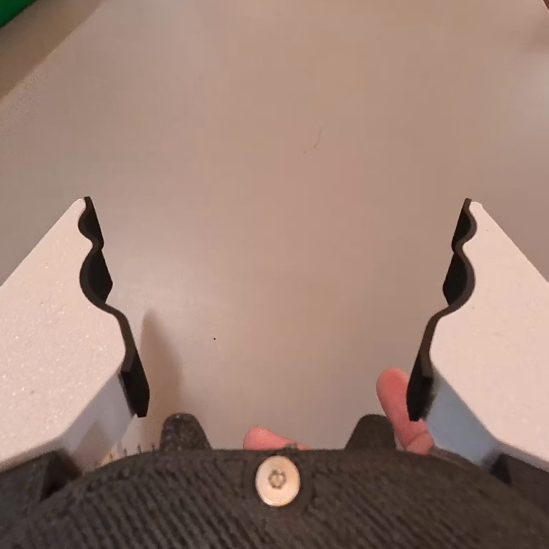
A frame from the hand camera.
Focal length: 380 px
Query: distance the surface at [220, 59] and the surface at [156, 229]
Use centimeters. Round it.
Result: 17
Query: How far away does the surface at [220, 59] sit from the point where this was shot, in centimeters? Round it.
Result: 28
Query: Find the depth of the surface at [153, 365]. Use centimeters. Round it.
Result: 18
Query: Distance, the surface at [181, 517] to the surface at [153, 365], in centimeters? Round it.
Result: 13
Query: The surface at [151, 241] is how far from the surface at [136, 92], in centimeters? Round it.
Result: 13
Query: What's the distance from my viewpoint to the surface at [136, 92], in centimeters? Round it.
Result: 25
